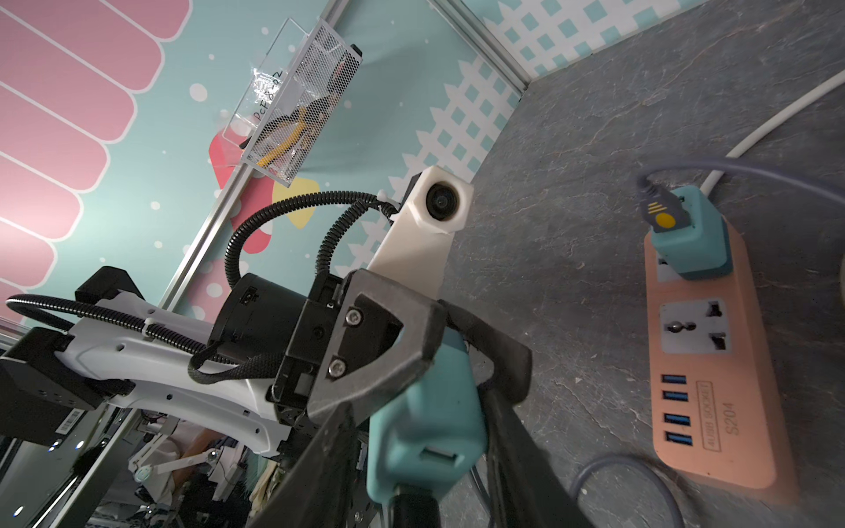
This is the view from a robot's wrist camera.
how much to nudge the hand left or right for the peach power strip located at (720, 427)
I need it in mm. Count left as positive.
-162
How far must I translate sideways so my jaws align with the teal charger block located at (427, 430)? I need it in mm. Positive means left.
-3
How far forward along the approach axis does the peach power strip located at (720, 427) sit relative to the gripper's fingertips? I need it in mm.
41
